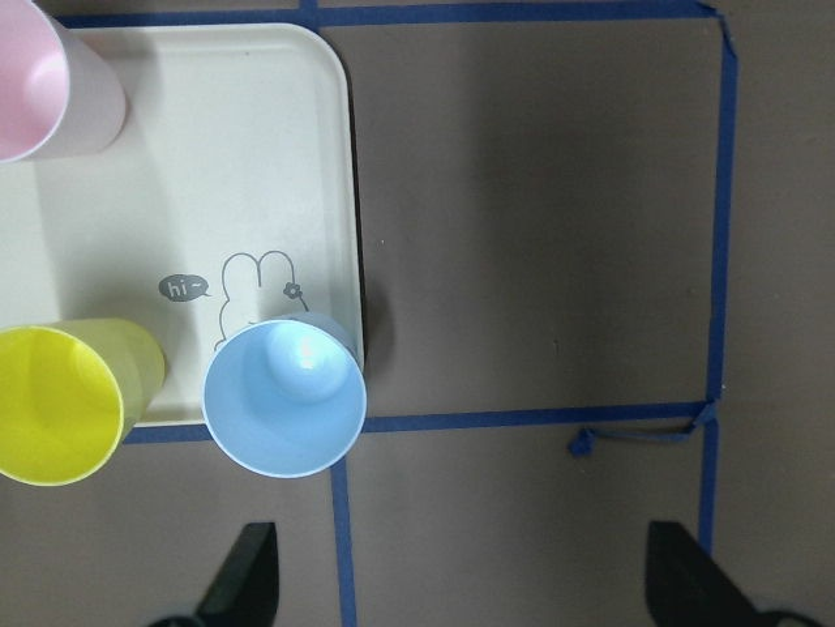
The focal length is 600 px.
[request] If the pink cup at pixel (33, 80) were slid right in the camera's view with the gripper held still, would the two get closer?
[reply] yes
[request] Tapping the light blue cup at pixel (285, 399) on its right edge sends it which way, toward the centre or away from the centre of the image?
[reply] away from the centre
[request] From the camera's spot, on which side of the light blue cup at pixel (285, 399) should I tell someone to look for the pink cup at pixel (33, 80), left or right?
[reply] left
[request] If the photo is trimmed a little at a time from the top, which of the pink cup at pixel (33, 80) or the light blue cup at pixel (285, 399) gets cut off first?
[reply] the pink cup
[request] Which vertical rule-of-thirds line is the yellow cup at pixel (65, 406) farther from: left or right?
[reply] right
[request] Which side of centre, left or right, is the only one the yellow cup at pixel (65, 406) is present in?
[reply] left
